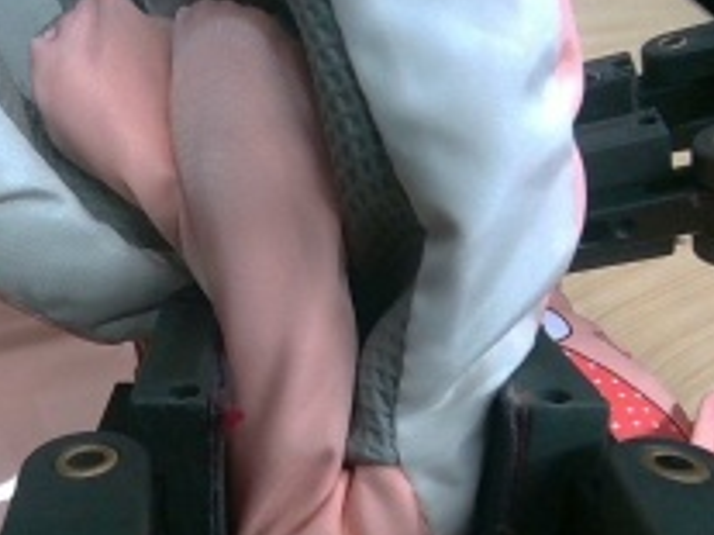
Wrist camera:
camera to the spot at pixel (598, 188) distance pls
[A] 5 inches [B] 10 inches
[A] 5 inches
is the spot at pixel (712, 184) more distant from the lens than the spot at pixel (343, 253)
[A] Yes [B] No
[A] Yes
What's the depth to the spot at pixel (446, 488)?
[A] 3 inches [B] 2 inches [C] 6 inches
[A] 3 inches
How far back from the spot at pixel (474, 446) is the spot at pixel (67, 426) along the optical axis?
[A] 6 inches [B] 23 inches [C] 45 inches [D] 11 inches
[A] 6 inches
please estimate depth for the spot at pixel (77, 115)
[A] 3 inches [B] 2 inches
[A] 3 inches
How far is the spot at pixel (474, 446) from the spot at pixel (67, 426)?
[A] 4 inches [B] 7 inches [C] 2 inches [D] 14 inches
[B] 7 inches
